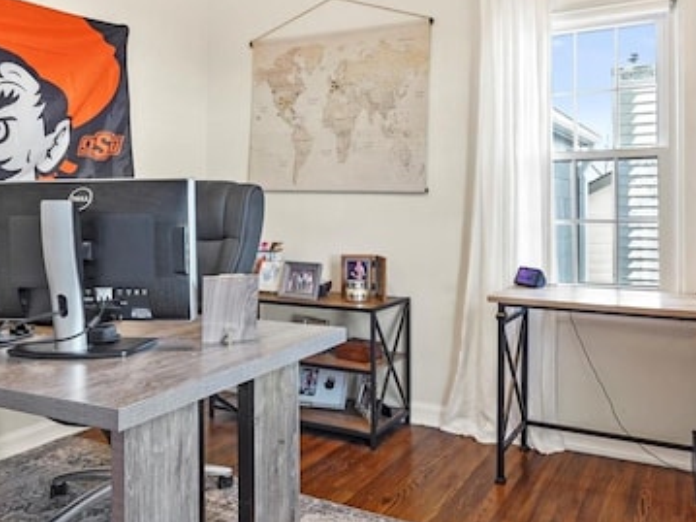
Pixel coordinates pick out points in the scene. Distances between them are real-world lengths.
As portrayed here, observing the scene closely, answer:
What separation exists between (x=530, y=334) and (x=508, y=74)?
4.21ft

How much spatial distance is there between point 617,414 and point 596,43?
5.83 ft

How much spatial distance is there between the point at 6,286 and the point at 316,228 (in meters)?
1.96

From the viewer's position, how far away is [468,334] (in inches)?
120

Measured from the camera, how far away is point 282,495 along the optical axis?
1730 millimetres

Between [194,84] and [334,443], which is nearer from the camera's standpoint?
[334,443]

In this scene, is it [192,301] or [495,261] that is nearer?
[192,301]

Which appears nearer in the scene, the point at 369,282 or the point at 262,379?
the point at 262,379

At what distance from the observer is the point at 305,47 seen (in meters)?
3.50

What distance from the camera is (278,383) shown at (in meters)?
1.69

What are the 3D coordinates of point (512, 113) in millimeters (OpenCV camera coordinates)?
(808, -721, 2823)

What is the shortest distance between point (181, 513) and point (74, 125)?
236cm

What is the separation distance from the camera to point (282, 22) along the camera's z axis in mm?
3587

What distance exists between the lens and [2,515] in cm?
243

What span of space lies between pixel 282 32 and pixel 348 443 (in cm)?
238

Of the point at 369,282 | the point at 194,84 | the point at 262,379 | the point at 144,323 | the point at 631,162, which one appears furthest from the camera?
the point at 194,84

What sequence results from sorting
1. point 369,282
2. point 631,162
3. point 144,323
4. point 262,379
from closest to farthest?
point 262,379 < point 144,323 < point 631,162 < point 369,282

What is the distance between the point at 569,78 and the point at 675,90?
508mm

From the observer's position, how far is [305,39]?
11.5 feet

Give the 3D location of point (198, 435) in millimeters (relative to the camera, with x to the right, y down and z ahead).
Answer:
(-341, 400, 1471)

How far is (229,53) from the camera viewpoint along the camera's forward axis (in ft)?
12.5

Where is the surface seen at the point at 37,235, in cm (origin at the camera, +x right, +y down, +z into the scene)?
(-83, -7, 169)

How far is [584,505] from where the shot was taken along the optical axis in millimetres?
2362
